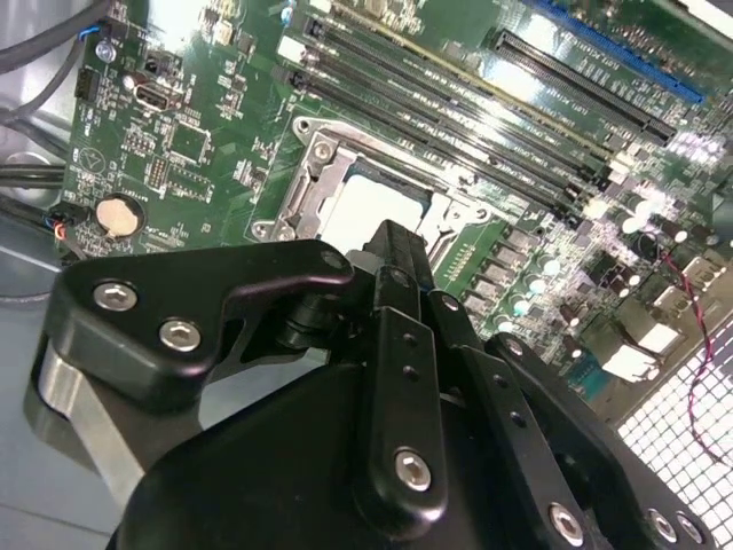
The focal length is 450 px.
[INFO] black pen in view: No.
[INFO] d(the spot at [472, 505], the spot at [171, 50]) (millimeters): 206
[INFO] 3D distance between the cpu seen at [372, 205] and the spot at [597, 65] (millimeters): 114
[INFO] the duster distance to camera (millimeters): Not visible.
